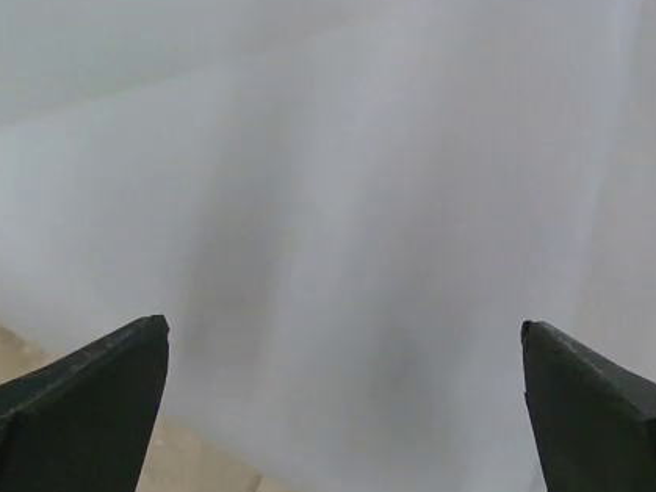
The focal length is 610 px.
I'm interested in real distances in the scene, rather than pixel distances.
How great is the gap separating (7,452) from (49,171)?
0.506ft

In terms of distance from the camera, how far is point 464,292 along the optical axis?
209 mm

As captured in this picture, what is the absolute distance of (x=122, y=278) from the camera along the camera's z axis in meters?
0.226

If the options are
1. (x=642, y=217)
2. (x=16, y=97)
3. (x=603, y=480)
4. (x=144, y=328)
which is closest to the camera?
(x=603, y=480)

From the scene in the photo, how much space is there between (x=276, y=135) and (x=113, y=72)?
2.34 inches

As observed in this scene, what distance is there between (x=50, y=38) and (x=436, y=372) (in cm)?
17.6

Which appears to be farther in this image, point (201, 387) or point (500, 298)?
point (201, 387)

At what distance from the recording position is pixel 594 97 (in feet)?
0.628

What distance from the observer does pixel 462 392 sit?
0.711 feet

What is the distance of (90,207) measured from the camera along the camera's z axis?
22.2cm

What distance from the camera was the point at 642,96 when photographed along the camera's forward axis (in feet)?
0.621

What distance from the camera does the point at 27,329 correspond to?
0.235m

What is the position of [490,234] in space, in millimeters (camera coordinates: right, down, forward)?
(56, -4, 204)

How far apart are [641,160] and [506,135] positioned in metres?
0.045

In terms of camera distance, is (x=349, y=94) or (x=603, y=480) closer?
(x=603, y=480)

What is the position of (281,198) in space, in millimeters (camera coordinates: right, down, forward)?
(-16, -16, 212)

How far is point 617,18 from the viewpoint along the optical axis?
186mm

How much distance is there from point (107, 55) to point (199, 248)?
72 millimetres

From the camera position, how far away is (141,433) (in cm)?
13.5

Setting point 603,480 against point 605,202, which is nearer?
point 603,480

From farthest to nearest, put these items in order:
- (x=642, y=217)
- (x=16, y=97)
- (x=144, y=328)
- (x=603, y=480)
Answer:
(x=16, y=97) → (x=642, y=217) → (x=144, y=328) → (x=603, y=480)

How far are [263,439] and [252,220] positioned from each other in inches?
3.25

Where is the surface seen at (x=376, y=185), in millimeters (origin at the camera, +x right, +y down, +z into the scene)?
(17, -20, 206)
